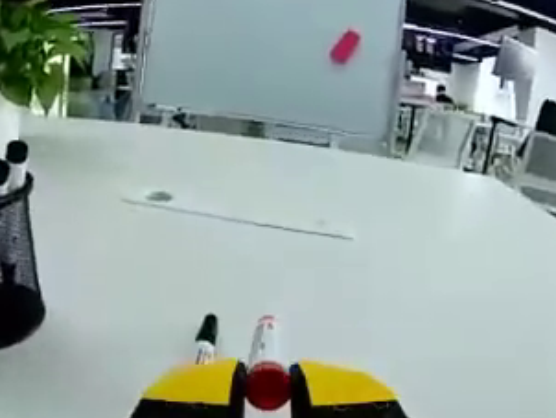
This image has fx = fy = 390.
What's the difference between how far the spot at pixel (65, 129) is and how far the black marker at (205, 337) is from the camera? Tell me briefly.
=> Estimated 0.664 metres.
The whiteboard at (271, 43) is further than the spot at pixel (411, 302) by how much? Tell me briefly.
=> My estimate is 0.890 metres.
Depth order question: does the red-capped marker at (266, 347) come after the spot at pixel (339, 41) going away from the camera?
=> No.
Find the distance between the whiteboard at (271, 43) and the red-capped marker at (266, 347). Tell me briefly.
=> Around 1.240 metres.
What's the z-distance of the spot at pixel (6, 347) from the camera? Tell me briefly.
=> 0.191 metres from the camera.
